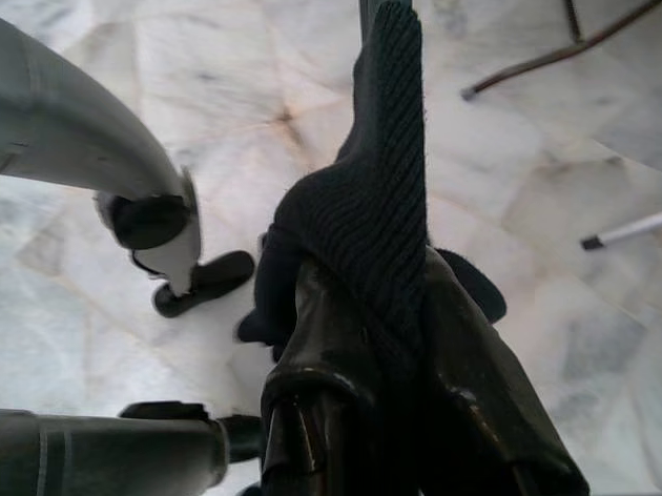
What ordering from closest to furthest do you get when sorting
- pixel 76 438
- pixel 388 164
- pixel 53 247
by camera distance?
pixel 388 164
pixel 76 438
pixel 53 247

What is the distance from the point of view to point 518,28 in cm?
100.5

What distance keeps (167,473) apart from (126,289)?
1.692 ft

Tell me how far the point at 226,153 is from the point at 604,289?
0.81 m

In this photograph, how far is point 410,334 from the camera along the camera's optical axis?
6.0 centimetres

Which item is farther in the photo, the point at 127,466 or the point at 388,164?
the point at 127,466

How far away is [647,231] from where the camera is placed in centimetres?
78.4

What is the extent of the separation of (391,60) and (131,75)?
103.7cm

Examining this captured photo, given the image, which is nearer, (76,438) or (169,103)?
(76,438)

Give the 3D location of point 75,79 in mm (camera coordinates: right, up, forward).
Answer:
(-172, 113, 281)

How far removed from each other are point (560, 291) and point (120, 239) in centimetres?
77.7

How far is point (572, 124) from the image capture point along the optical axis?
36.38 inches

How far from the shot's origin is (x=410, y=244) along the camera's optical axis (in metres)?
0.06

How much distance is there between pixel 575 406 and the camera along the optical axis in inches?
29.24

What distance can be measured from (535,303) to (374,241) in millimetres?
847

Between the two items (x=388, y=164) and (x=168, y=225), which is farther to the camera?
(x=168, y=225)

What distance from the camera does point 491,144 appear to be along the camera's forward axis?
2.965 feet

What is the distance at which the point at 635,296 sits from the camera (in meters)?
0.82

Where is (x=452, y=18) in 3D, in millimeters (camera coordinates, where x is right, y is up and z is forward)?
(294, 556, 1009)

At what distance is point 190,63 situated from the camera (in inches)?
37.31

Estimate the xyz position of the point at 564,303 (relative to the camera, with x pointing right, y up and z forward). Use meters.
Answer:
(0.453, -0.107, 0.812)

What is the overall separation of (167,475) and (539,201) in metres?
0.83

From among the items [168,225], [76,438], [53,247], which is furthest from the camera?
[53,247]
